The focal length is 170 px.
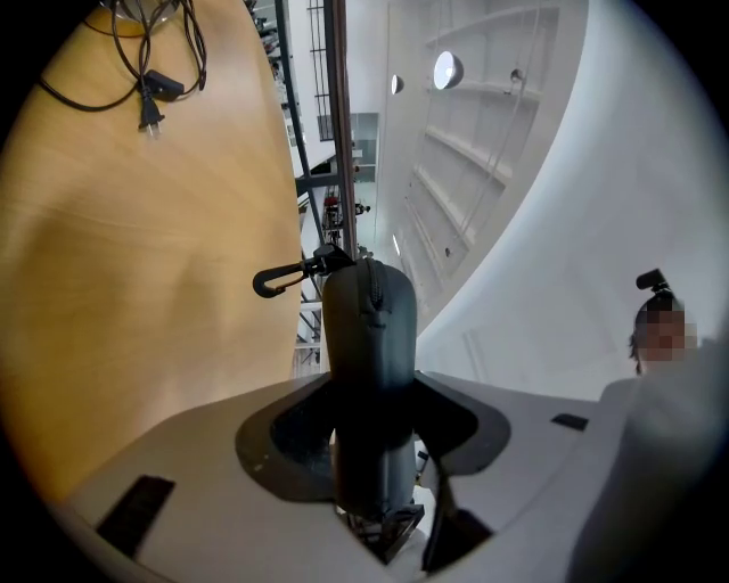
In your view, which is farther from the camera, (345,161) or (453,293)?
(453,293)

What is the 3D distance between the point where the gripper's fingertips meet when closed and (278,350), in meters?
0.410

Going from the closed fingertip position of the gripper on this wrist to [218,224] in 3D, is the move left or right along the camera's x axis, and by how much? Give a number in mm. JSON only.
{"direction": "left", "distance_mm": 252}

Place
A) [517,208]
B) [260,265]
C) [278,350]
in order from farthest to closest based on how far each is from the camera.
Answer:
[517,208] → [278,350] → [260,265]

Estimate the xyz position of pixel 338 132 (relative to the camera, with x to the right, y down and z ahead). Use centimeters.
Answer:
(-13.3, -72.0, 60.7)

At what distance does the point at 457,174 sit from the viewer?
10.559ft

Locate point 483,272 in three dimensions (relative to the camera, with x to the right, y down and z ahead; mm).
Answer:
(1254, -205, 1665)

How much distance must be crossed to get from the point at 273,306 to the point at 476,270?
1.803 meters

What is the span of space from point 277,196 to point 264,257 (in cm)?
21.9

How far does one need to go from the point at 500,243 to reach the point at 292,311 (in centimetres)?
165.1

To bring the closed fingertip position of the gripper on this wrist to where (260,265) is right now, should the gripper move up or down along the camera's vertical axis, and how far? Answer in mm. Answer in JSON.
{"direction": "up", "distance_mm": 113}

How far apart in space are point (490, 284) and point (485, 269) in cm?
51.4

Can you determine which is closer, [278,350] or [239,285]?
[239,285]

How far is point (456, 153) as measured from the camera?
10.053ft

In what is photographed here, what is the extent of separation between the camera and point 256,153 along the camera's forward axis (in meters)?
0.304

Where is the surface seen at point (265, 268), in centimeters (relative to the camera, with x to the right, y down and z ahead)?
(-25.4, -5.8, 38.8)

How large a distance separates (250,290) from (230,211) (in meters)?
0.160

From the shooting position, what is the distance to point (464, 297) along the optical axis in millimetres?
2155

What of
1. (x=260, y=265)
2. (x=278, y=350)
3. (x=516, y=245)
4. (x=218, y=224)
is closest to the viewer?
(x=218, y=224)

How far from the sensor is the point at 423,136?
4042 mm

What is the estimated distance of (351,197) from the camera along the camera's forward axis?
0.903m

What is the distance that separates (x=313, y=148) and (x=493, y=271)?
5.289 m

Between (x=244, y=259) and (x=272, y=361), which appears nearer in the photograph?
(x=244, y=259)

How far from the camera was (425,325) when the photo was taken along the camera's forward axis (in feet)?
9.931

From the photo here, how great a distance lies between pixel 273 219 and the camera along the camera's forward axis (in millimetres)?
434

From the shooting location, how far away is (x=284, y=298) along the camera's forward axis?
49.3 centimetres

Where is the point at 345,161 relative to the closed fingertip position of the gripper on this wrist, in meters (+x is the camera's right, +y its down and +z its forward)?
(-0.119, -0.694, 0.611)
